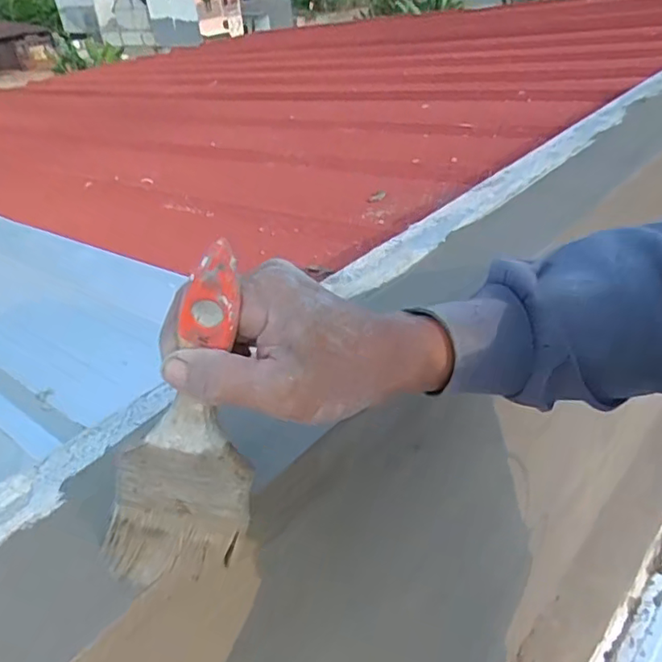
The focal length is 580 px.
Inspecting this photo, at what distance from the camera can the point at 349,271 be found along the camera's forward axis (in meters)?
0.62

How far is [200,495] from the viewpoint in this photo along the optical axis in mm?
317

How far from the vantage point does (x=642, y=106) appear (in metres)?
0.99

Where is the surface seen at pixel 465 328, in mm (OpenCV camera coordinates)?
(67, -1, 290)

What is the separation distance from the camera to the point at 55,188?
135.7 centimetres

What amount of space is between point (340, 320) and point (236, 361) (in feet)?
0.17

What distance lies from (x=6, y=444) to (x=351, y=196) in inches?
32.43

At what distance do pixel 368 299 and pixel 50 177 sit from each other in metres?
1.13

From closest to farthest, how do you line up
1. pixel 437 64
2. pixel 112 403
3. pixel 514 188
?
pixel 112 403, pixel 514 188, pixel 437 64

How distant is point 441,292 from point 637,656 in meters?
0.99

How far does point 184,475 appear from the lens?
30.9 centimetres

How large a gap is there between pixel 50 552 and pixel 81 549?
20 mm

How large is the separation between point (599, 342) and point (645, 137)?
75.8 cm

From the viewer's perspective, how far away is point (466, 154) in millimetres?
1250

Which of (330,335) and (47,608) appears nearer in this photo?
(330,335)

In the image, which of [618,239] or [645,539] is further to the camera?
[645,539]

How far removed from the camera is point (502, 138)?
3.920 ft

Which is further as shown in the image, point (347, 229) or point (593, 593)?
point (593, 593)

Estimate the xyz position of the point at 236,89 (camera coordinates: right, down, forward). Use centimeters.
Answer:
(-39.0, -99.3, 238.4)

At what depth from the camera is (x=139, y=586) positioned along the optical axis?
0.32 m

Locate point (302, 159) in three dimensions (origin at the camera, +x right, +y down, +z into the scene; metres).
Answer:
(-0.062, -0.373, 1.255)

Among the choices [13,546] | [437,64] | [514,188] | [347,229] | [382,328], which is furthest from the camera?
[437,64]

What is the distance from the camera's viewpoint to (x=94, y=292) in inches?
32.37
